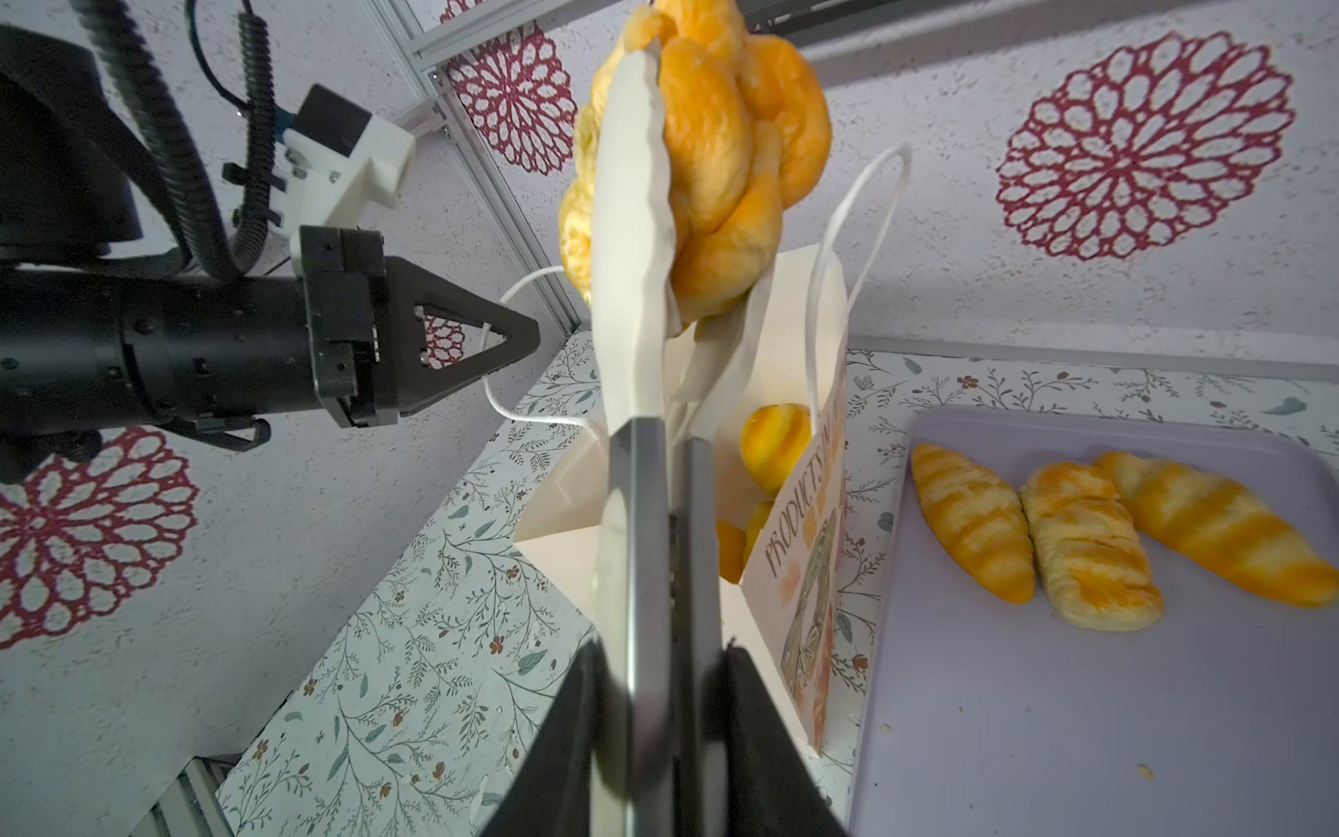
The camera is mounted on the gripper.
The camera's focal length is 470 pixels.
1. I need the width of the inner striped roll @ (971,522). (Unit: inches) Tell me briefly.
Roughly 2.7 inches.
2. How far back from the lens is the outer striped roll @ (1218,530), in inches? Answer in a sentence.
The outer striped roll @ (1218,530) sits about 12.4 inches away.
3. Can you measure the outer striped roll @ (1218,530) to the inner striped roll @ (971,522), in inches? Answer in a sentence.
It's about 5.7 inches.
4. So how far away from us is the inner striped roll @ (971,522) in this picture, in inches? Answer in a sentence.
The depth is 14.4 inches.
